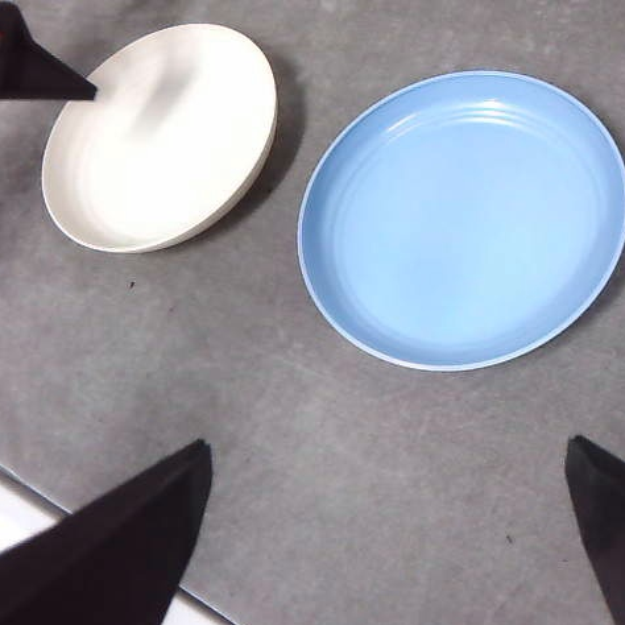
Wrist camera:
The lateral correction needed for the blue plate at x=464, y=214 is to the right.
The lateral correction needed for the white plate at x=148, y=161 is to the left.
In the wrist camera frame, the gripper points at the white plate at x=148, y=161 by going up.
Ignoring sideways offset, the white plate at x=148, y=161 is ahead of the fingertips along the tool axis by 14.8in.
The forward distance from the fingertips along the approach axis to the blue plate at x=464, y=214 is 10.7in.
